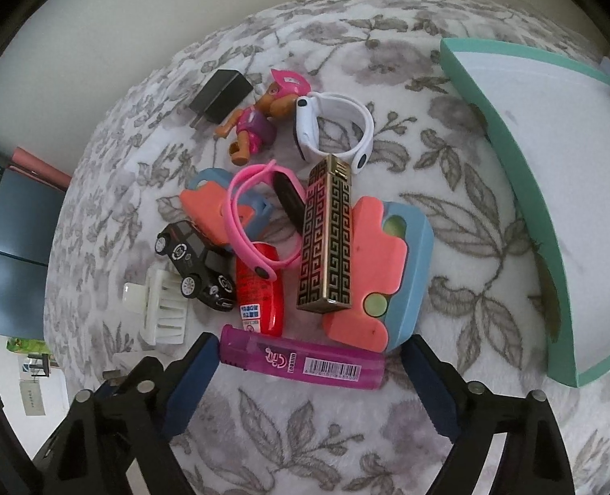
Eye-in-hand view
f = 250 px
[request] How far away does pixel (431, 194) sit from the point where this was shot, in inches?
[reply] I'd estimate 5 in.
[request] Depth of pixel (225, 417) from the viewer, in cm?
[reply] 13 cm.
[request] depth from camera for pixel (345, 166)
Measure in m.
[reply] I'd estimate 0.13 m.
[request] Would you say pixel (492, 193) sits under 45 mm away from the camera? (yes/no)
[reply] no
